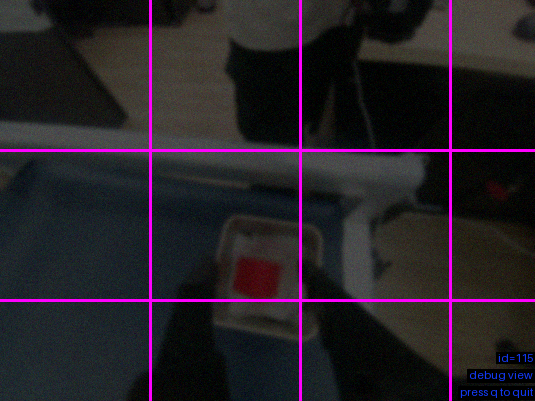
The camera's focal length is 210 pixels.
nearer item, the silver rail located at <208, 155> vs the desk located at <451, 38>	silver rail
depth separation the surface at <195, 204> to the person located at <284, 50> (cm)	19.2
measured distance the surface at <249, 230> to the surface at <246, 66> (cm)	47.1
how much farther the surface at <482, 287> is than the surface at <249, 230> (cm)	69.3
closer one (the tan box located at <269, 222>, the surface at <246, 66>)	tan box located at <269, 222>
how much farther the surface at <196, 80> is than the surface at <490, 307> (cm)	69.4
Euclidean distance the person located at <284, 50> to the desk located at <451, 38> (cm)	32.9
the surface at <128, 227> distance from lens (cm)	24.6
